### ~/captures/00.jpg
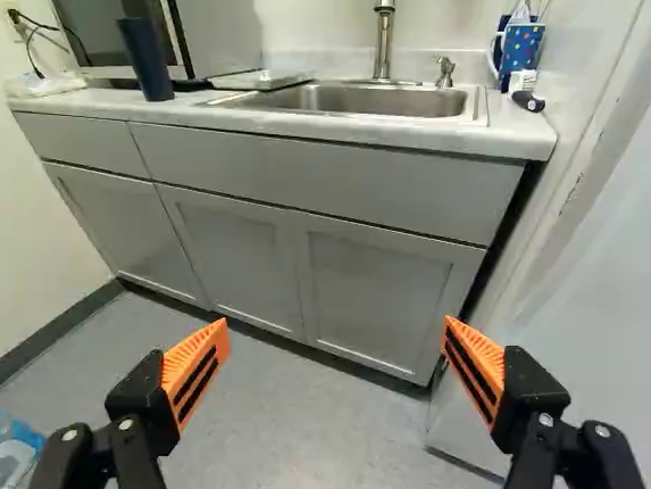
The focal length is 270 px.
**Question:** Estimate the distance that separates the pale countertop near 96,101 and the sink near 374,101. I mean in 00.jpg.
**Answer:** Roughly 75.5 cm.

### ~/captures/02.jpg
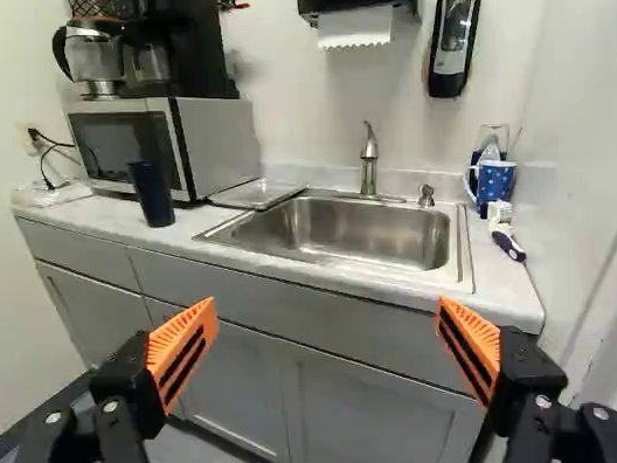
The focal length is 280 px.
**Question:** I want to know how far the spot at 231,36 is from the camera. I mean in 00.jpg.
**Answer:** Roughly 91.6 cm.

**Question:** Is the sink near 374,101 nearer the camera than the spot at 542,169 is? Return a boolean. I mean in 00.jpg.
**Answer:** False

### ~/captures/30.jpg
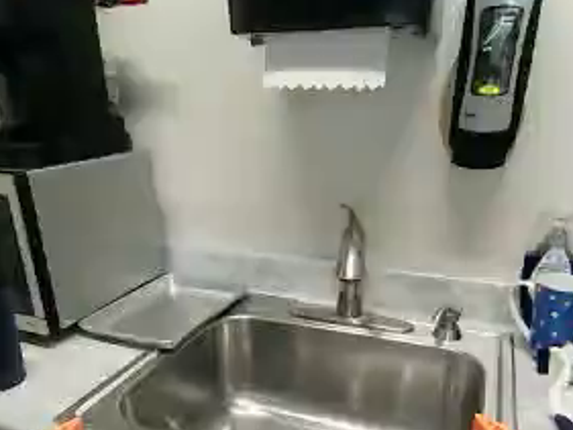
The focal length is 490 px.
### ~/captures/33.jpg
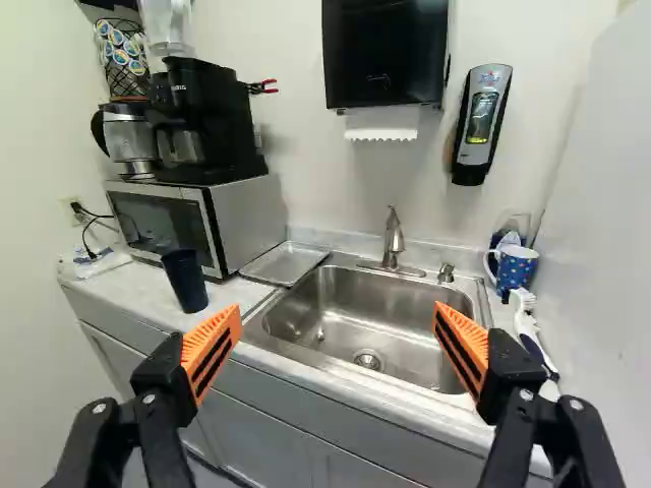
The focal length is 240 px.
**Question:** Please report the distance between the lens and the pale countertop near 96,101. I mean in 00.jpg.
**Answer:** Roughly 74.7 cm.

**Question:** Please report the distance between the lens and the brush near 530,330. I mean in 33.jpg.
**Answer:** Roughly 55.3 cm.

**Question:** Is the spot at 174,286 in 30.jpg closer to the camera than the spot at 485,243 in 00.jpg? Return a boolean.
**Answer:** False

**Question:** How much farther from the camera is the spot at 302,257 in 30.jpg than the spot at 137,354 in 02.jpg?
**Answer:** 92.3 cm.

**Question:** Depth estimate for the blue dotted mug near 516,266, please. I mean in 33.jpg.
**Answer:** Roughly 64.4 cm.

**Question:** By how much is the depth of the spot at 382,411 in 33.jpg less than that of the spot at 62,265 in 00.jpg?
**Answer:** 66.1 cm.

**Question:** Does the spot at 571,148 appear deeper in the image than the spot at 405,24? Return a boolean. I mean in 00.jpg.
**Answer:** False

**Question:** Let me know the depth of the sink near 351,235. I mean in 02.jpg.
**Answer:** Roughly 91.8 cm.

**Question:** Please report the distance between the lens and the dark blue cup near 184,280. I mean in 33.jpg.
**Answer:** Roughly 61.2 cm.

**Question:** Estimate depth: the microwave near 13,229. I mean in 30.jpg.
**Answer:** Roughly 79.3 cm.

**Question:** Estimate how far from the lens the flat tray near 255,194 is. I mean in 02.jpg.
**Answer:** Roughly 96.4 cm.

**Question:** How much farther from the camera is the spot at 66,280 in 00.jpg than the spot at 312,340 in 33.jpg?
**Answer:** 29.1 cm.

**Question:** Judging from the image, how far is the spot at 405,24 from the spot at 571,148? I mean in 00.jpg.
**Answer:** Roughly 75.2 cm.

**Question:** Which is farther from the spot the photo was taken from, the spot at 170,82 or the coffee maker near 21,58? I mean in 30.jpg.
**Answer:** The spot at 170,82.

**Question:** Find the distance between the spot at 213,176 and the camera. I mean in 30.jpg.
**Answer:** Roughly 109.5 cm.

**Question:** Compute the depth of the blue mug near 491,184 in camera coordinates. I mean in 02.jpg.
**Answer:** Roughly 70.8 cm.

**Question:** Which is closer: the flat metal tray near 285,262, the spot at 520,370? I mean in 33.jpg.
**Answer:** The spot at 520,370.

